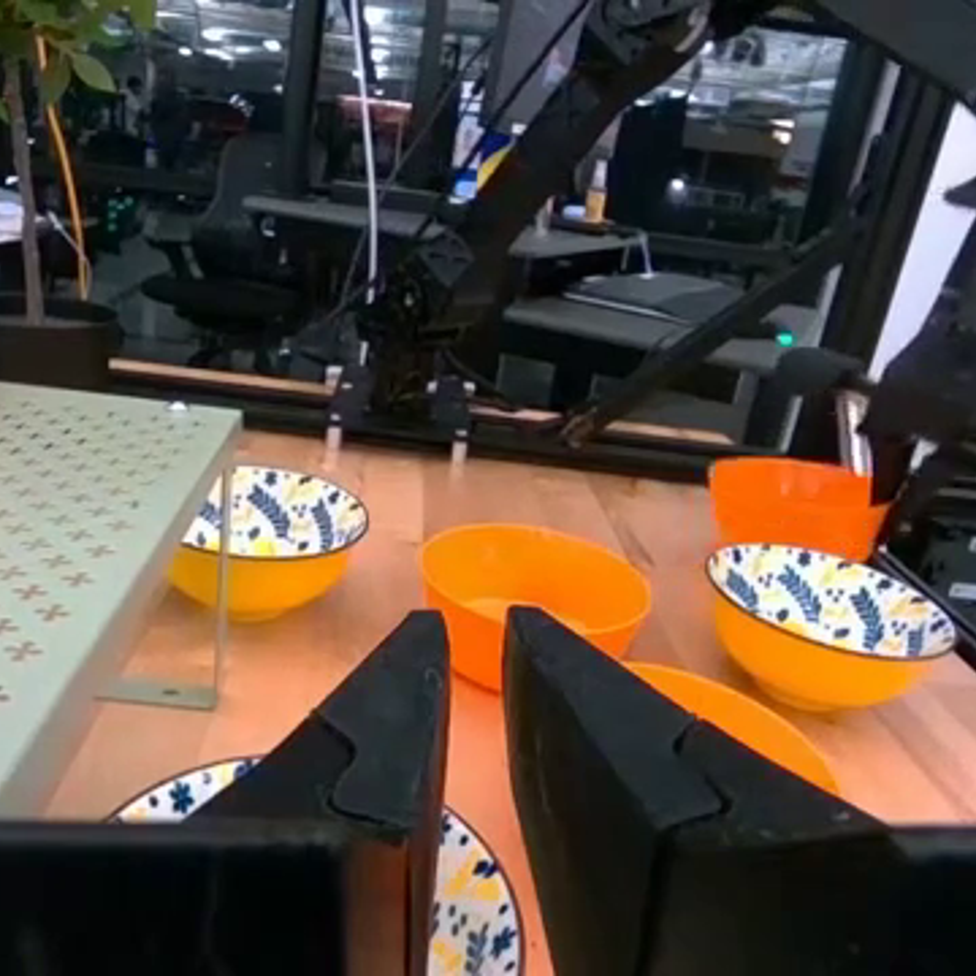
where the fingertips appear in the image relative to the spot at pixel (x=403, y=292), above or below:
below
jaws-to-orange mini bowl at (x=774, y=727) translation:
13.9 centimeters to the right, 15.0 centimeters down, 20.0 centimeters forward
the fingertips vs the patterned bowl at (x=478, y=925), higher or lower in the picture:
higher
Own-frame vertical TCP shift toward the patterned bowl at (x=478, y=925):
down
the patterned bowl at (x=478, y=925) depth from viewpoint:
23.5 centimeters
